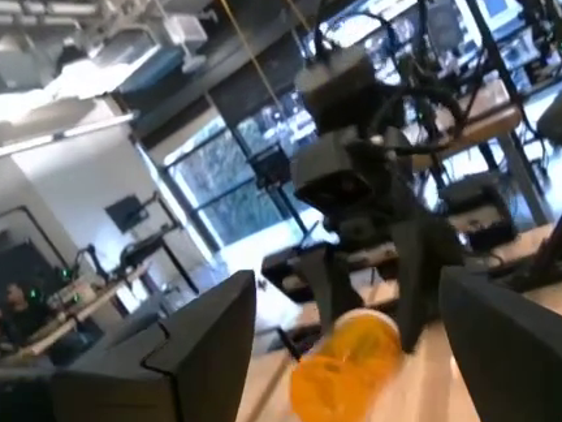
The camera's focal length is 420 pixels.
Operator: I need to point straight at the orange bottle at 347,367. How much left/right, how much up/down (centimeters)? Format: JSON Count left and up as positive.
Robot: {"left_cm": -0.8, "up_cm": -7.7}
